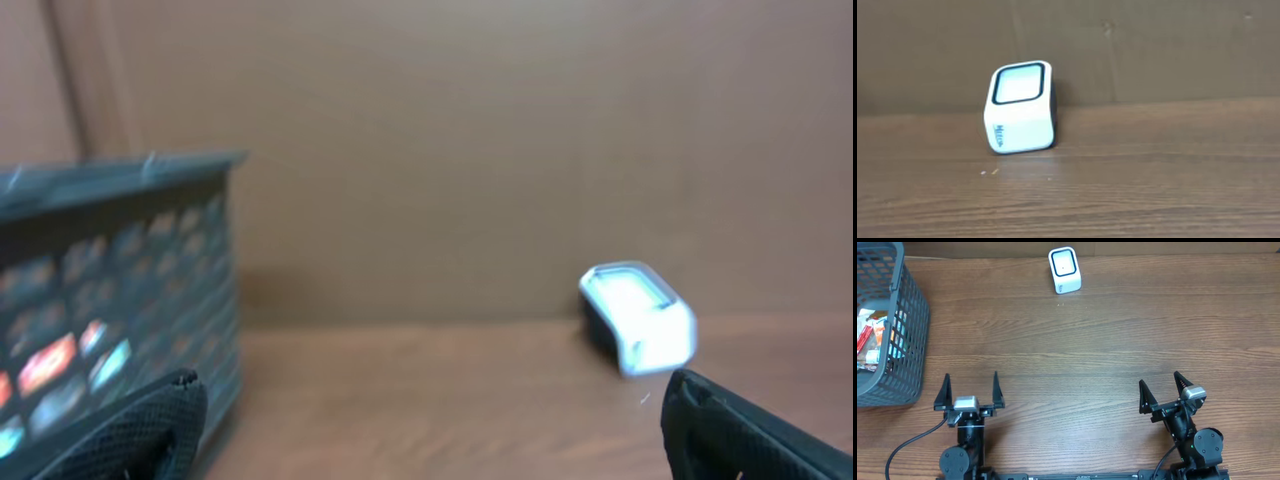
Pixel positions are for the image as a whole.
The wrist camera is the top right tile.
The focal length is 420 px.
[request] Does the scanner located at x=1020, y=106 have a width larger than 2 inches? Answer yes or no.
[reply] Yes
